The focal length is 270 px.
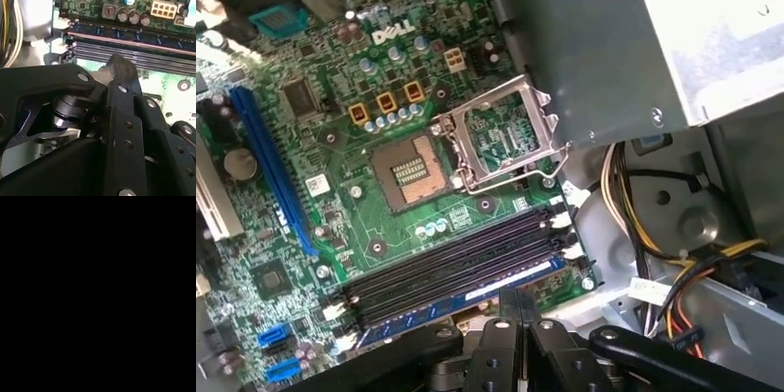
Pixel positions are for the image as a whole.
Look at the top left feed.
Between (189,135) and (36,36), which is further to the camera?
(36,36)

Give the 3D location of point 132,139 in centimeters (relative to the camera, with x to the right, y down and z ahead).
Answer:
(1.1, 1.3, 8.6)

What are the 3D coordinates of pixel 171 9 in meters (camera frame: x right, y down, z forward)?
(0.056, -0.067, 0.196)

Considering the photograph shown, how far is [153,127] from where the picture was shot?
0.340 feet

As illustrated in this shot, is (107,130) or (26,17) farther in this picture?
(26,17)

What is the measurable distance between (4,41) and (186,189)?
0.640ft

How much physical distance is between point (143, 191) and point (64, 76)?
0.180ft

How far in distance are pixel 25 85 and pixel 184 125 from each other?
70 millimetres

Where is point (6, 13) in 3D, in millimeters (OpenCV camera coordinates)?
(-73, -69, 214)

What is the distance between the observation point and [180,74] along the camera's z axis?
0.230 m

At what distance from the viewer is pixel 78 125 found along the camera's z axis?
4.44 inches

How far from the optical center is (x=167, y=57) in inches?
8.74

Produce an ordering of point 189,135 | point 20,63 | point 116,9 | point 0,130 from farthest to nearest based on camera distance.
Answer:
point 20,63
point 116,9
point 189,135
point 0,130

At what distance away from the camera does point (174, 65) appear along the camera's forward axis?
0.743 feet

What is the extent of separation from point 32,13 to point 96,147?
6.71 inches

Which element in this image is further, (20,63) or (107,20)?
(20,63)

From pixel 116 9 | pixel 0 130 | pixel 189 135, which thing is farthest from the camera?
pixel 116 9

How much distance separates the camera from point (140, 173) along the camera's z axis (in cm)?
7.4

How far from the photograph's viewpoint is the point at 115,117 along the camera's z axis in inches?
3.67

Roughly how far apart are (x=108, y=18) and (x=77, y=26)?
29 millimetres

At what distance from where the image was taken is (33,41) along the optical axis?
0.745 ft

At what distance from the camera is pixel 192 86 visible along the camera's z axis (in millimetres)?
244
